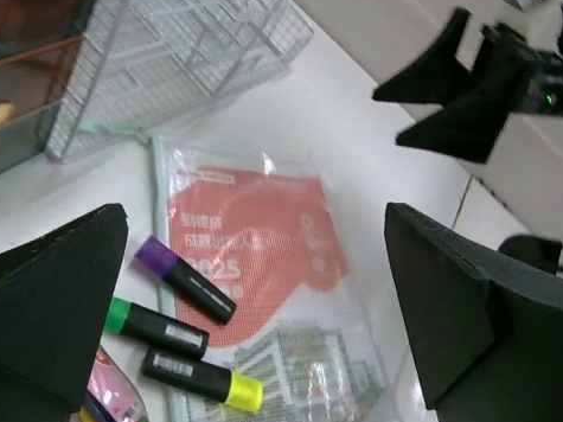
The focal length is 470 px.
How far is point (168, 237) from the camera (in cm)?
44.5
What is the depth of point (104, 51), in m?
0.33
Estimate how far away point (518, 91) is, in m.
0.36
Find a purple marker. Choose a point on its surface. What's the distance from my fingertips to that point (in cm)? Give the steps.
Where the fingertips would meet: at (251, 212), depth ≈ 14.9 cm
Purple marker: at (180, 276), depth ≈ 41.0 cm
Forward = object depth − fingertip depth = 41.0 − 14.9 = 26.1 cm
Right of the fingertips ≈ -7.3 cm
Down from the fingertips ≈ 8.5 cm
Distance = √(forward² + right² + down²) = √(26.1² + (-7.3)² + 8.5²) = 28.4 cm
